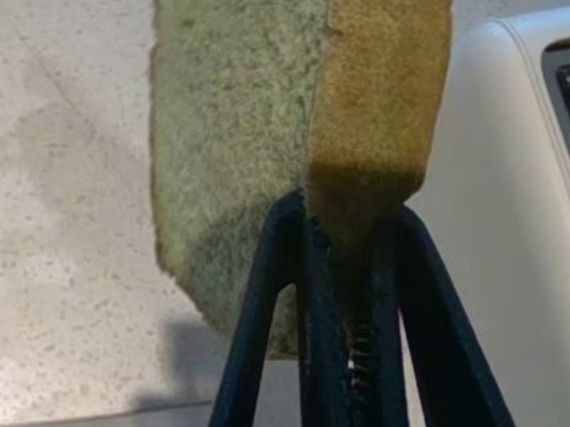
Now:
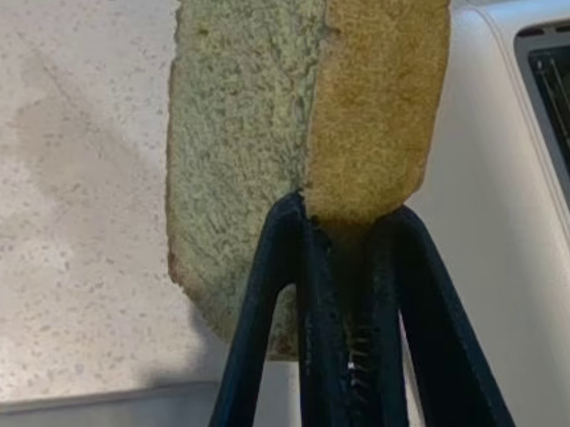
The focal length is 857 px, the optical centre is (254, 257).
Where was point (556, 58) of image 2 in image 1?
out of view
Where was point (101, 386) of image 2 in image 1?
[107, 408]
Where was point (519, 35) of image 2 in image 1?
[547, 49]
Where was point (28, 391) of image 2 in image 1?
[32, 414]
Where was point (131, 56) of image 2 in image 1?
[138, 59]
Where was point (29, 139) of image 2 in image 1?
[32, 149]
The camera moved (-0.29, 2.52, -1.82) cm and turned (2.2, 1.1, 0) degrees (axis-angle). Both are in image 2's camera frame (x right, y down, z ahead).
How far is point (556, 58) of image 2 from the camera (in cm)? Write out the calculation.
Same point in image 1: out of view, so can't triangulate
Depth ≈ 35.5 cm
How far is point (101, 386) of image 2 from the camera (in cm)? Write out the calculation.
Same point in image 1: (107, 408)
Lens distortion: small
Corrected for the turn = (107, 408) rotated by (-2.2, -1.1, 0) degrees = (89, 443)
Disparity in y = 443 - 386 = 57 px
Pixels from centre = 443 - 257 = 186 px
Depth = (focal length * move down - pixels from centre * move ahead) / disparity = (857 * 2.52 - 186 * (-1.82)) / 57 = (2159.64 - (-338.52)) / 57 = 2498.16 / 57 = 43.8 cm
